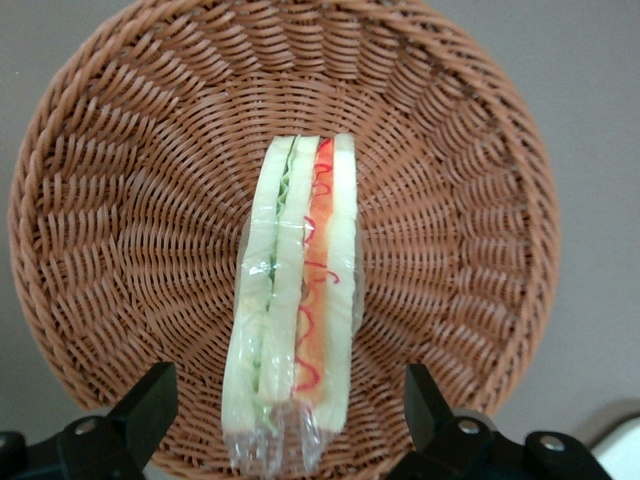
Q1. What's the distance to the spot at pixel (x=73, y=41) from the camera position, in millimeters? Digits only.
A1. 238

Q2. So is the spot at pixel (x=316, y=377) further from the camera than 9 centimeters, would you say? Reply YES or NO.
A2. YES.

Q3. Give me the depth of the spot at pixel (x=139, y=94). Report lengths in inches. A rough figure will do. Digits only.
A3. 8

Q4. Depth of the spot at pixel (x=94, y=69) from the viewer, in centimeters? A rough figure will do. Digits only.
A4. 19

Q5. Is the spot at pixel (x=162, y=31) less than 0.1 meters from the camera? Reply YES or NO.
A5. NO.

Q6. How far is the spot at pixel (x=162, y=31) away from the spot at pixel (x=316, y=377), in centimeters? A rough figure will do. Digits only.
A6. 18

